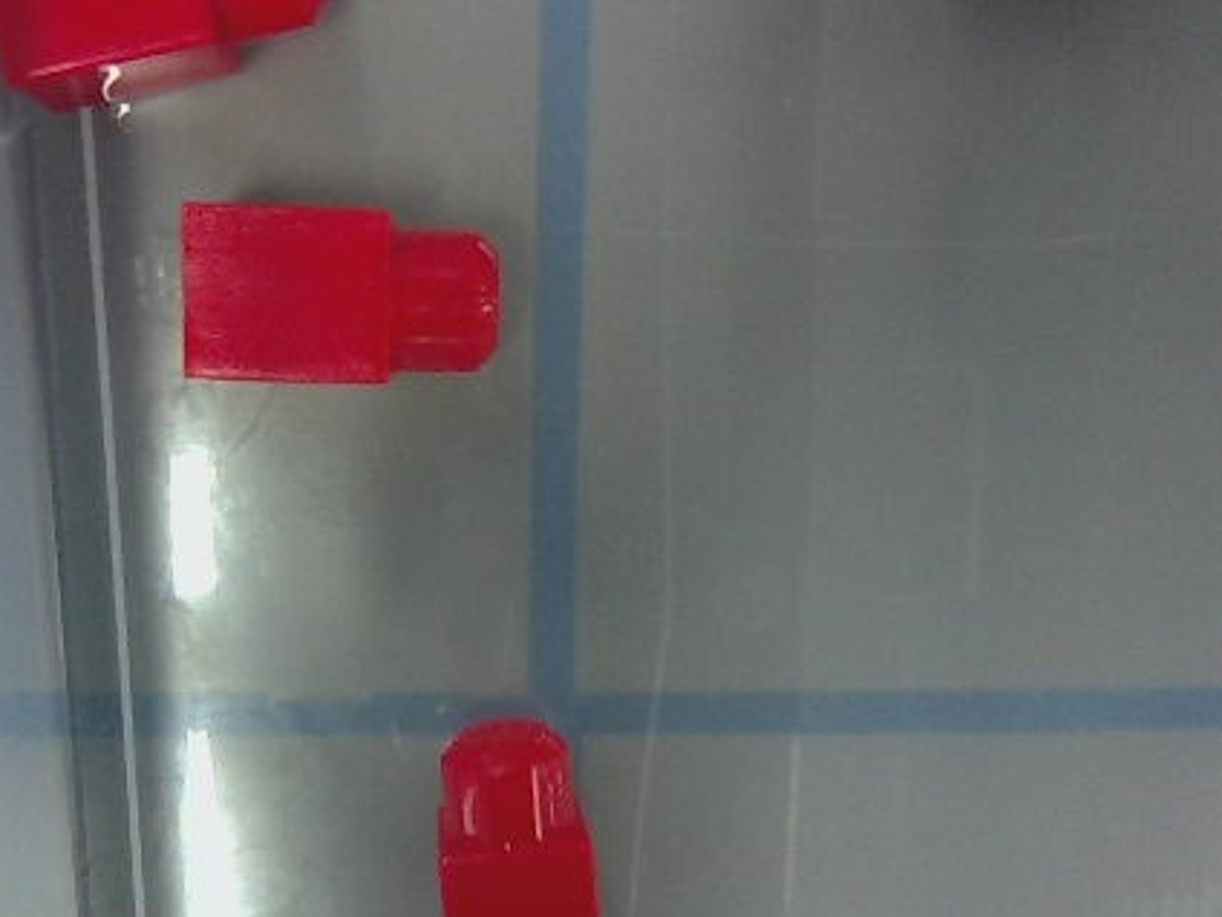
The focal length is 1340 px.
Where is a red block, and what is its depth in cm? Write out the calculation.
Pixel: (523, 912)
Endpoints: (442, 880), (591, 865)
Span in the image = √((591 − 442)² + (880 − 865)²) = 150 px
Actual span ≈ 2.9 cm
Depth = focal length × actual span / span in the image = 1340 × 2.9 / 150 = 25.9 cm
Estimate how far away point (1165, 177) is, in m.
0.269
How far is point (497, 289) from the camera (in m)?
0.247
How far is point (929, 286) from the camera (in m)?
0.272
